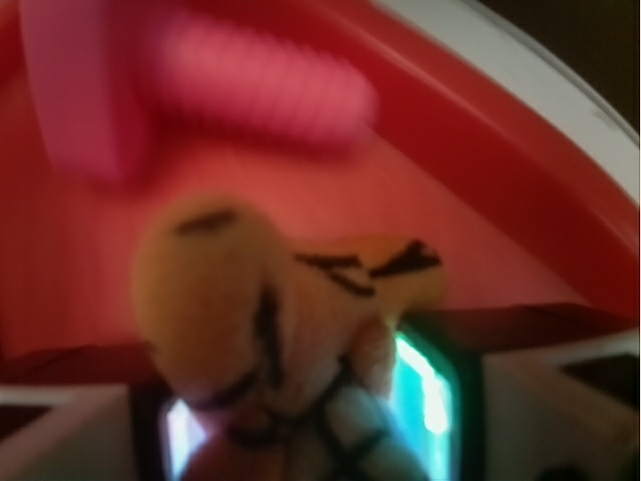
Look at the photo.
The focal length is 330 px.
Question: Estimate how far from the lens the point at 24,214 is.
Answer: I'd estimate 82 mm.

